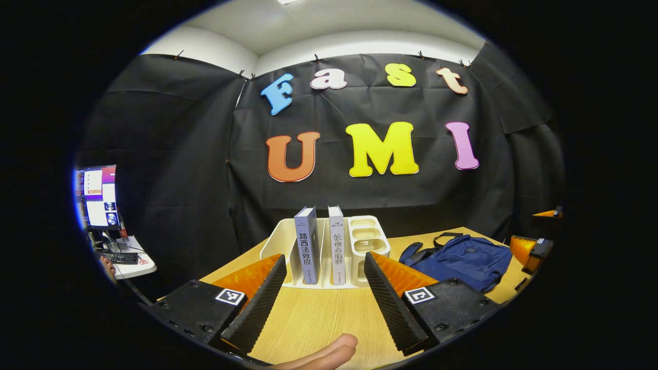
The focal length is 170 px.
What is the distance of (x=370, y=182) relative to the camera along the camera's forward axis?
744mm

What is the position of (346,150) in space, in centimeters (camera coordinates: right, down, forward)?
(9.3, -20.3, 78.2)

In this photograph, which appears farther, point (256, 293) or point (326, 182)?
point (326, 182)

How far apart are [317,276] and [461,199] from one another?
2.520 ft

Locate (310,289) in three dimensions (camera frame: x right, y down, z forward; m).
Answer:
(-0.044, 0.306, 0.348)

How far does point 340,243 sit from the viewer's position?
1.172ft

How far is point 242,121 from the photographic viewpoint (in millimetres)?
854

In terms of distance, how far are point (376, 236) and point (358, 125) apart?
0.611 metres

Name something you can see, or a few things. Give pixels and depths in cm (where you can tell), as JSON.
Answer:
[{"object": "white bookshelf", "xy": [329, 280], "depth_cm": 39.1}, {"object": "monitor", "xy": [97, 195]}, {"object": "blue-grey book", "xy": [307, 245], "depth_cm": 36.5}, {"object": "blue schoolbag", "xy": [462, 259]}, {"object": "white book", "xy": [336, 245], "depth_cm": 35.7}]

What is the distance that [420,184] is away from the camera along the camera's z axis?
685 mm

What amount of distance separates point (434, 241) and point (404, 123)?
0.652 meters

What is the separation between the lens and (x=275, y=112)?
85.0 centimetres

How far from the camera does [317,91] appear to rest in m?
0.818

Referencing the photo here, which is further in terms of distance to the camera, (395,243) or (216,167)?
(216,167)

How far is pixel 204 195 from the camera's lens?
692 millimetres

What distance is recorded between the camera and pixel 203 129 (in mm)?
683

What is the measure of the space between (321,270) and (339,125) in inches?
29.48

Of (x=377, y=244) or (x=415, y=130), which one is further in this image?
(x=415, y=130)
